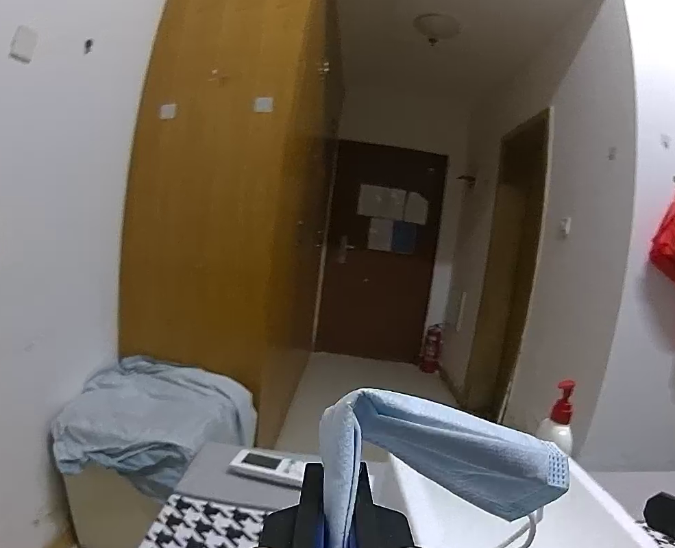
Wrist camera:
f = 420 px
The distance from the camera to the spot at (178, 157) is 1.43 metres.
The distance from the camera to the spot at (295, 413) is 2.53 metres.
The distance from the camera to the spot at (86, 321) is 1.24 metres.
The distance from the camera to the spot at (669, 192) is 1.27 metres.
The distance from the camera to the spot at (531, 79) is 2.37 metres.
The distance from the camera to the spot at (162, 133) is 1.43 metres.
